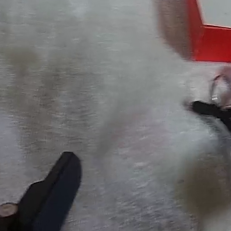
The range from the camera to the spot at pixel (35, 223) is 0.075 m.
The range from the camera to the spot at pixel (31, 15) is 0.186 m.
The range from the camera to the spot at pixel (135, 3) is 0.186 m.
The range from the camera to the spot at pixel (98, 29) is 0.176 m.
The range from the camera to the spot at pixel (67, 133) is 0.148 m.
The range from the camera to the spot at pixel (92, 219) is 0.131 m.
